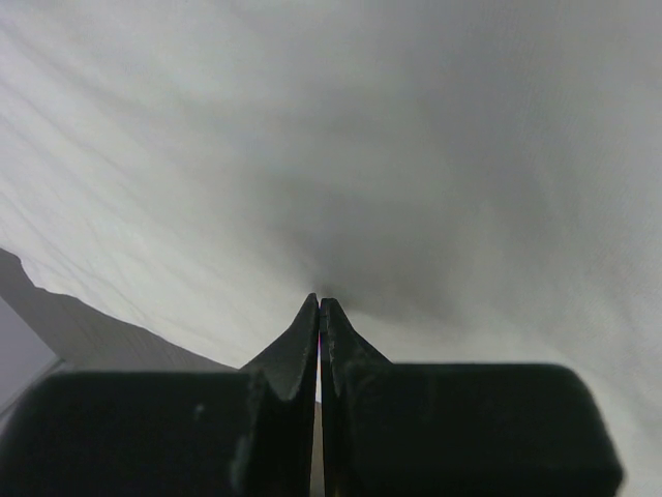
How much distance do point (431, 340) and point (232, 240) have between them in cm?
8.5

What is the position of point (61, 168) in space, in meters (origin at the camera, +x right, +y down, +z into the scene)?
(-0.126, -0.038, 0.187)

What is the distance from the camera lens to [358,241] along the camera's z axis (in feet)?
0.420

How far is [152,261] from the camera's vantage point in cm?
20.7

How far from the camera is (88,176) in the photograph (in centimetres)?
18.1

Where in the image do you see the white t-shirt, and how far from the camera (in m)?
(414,154), 0.099 m

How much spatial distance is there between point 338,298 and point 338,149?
63 millimetres

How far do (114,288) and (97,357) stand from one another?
0.219 metres

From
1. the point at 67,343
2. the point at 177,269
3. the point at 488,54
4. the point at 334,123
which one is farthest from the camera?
the point at 67,343

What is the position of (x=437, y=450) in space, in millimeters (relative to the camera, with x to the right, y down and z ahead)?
(8, 15, 30)

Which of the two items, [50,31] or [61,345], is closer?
[50,31]

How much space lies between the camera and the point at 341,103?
0.098m

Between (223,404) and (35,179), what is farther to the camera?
(35,179)

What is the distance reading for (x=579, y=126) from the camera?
78 mm

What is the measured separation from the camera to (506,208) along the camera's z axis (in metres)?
0.097

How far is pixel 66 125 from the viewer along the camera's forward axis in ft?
0.529

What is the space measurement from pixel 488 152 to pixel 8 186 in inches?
10.40

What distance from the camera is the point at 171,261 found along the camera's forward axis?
0.197 m
